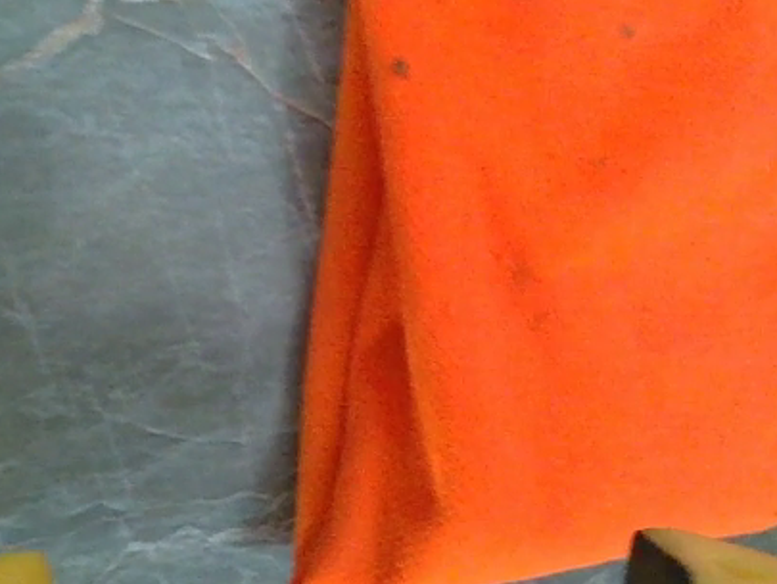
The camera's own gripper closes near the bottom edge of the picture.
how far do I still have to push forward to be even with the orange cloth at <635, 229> Roughly 7.3 centimetres.
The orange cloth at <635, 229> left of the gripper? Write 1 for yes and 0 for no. 0
